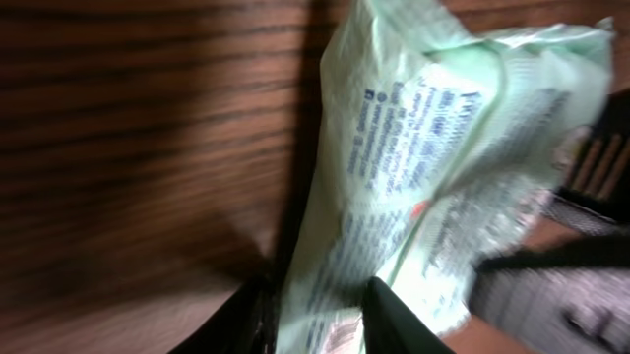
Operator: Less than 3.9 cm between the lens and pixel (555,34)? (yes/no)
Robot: No.
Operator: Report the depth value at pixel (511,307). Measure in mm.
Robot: Along the camera's viewing axis, pixel (511,307) is 61 mm out.
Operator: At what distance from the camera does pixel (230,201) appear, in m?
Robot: Pixel (230,201) sits 0.080 m from the camera.
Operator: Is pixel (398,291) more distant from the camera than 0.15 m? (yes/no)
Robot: No.
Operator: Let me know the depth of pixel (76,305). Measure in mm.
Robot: Seen from the camera, pixel (76,305) lies at a depth of 74 mm.
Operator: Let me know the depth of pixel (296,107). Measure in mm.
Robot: The range from the camera to pixel (296,107) is 77 mm.
